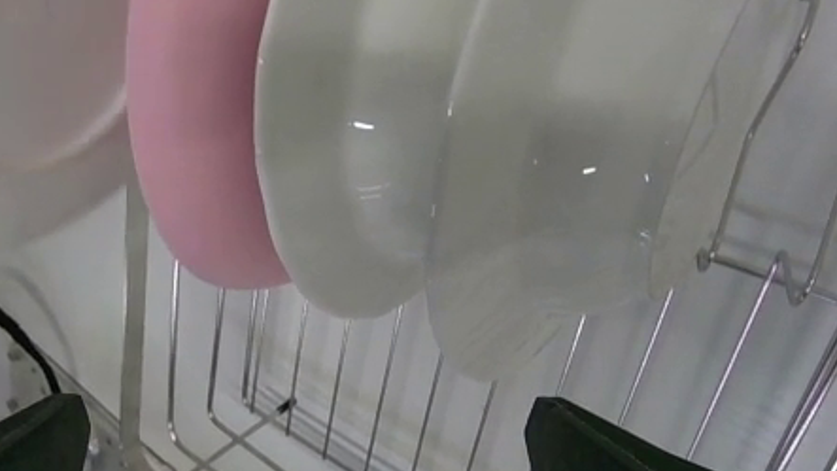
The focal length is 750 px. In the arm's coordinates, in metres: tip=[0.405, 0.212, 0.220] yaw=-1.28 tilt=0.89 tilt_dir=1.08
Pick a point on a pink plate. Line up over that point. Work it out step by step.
Pink plate: pixel (208, 70)
Where the gripper would land: (465, 334)
Gap right in the picture ~ -0.061 m
Gap up in the picture ~ 0.068 m
Picture right, in the arm's axes = (cos(yaw), sin(yaw)) = (cos(-1.28), sin(-1.28)) = (0.287, -0.958)
Picture up, in the arm's axes = (-sin(yaw), cos(yaw)) = (0.958, 0.287)
Move = gap right * picture right + gap up * picture up = -0.061 * (0.287, -0.958) + 0.068 * (0.958, 0.287) = (0.048, 0.078) m
New position = tip + move = (0.405, 0.212) + (0.048, 0.078) = (0.453, 0.290) m
Distance to move = sqrt(0.048**2 + 0.078**2) = 0.092 m
Lined up before the move (within 0.02 m)? 0.092 >= 0.02, so no
